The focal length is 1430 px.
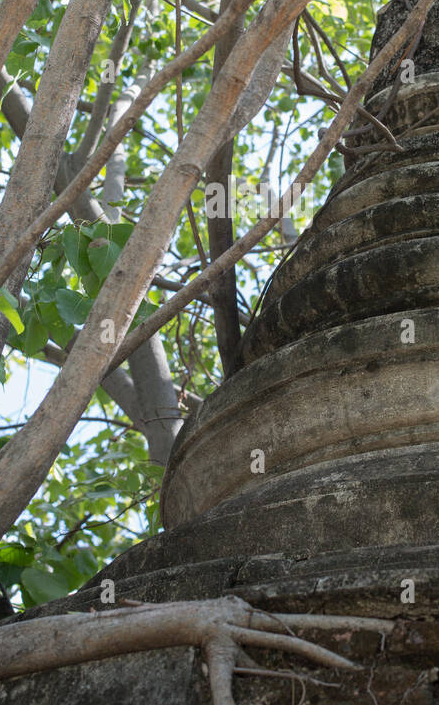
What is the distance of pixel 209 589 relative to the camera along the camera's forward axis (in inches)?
139

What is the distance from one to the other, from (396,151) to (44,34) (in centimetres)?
161

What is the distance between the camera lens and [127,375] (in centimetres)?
809

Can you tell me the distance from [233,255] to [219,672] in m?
1.46

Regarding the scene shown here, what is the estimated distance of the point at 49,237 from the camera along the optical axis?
192 inches

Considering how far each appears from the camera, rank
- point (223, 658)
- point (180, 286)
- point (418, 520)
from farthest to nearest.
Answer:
point (180, 286), point (418, 520), point (223, 658)

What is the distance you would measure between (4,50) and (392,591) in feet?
7.40

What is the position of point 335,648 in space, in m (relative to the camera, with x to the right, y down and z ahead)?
(0.24, 0.62, 3.05)

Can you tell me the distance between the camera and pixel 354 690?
2979mm

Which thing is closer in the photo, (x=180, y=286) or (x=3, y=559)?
(x=3, y=559)

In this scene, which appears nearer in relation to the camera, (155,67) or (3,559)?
(3,559)

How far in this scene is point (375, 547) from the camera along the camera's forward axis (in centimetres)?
351

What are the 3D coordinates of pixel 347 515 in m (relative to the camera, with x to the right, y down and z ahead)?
(0.33, 0.42, 3.69)

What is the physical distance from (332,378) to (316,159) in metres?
0.66

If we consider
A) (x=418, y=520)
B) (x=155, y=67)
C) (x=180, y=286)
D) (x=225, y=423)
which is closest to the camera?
(x=418, y=520)

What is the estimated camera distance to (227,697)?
2.84m

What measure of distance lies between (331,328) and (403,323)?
0.32m

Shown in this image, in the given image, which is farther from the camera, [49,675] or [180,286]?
[180,286]

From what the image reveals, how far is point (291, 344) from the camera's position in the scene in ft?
14.5

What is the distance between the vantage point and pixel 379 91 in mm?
5731

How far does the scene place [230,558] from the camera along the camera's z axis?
3679 millimetres

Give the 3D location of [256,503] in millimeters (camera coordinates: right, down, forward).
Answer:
(100, 406, 3896)

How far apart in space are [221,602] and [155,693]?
0.77 ft
